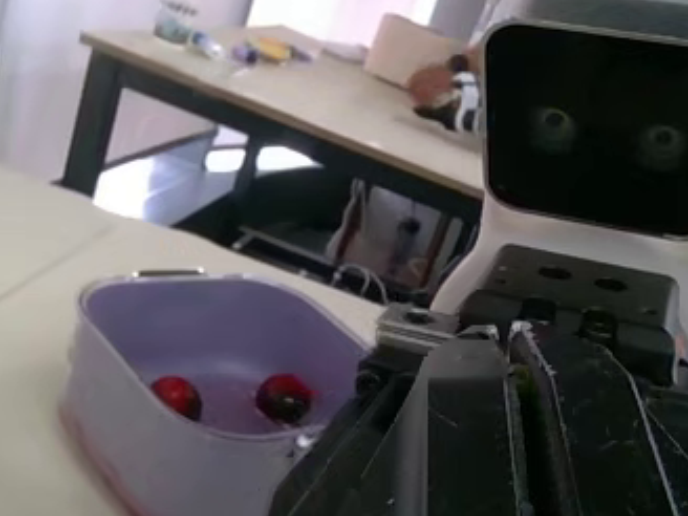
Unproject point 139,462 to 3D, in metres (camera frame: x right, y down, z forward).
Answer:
(-0.090, 0.091, 0.374)

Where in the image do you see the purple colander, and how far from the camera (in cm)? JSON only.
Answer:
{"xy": [179, 458], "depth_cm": 36.0}

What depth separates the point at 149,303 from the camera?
466mm

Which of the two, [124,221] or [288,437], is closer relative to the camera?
[288,437]

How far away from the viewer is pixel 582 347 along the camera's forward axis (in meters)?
0.079

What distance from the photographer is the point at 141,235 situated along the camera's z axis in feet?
2.344

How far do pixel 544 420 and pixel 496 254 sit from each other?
90 mm

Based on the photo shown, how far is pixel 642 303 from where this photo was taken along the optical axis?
0.144m

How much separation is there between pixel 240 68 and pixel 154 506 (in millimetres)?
1241

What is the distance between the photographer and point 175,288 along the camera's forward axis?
0.475 meters

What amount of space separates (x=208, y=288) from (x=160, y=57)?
980 mm

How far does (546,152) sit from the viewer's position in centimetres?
14.0

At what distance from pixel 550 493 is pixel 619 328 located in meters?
0.081

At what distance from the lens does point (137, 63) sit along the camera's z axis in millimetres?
1350

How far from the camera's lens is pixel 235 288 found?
0.499m

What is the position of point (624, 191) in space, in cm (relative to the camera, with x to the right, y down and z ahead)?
(4.9, -1.2, 14.1)

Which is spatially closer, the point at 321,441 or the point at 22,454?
the point at 321,441

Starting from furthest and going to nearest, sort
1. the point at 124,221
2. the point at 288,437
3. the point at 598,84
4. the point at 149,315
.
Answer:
the point at 124,221 → the point at 149,315 → the point at 288,437 → the point at 598,84
